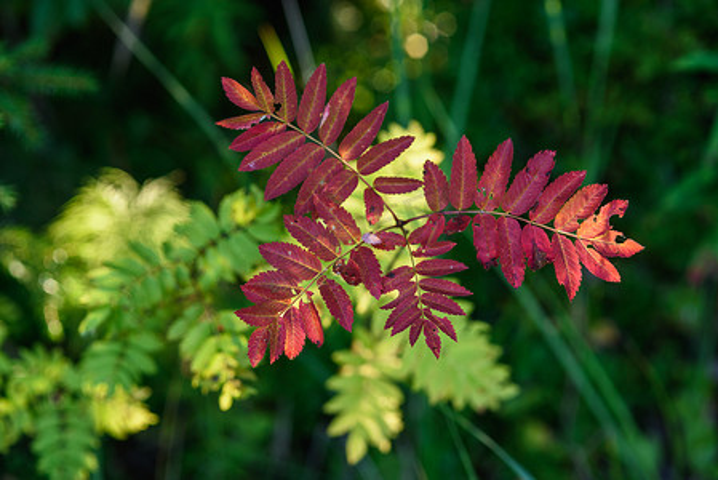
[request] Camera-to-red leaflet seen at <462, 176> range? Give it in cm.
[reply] around 43.6 centimeters
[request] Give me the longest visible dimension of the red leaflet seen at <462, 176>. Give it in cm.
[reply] around 3.8 centimeters
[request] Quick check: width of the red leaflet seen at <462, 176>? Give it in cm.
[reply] around 1.3 centimeters
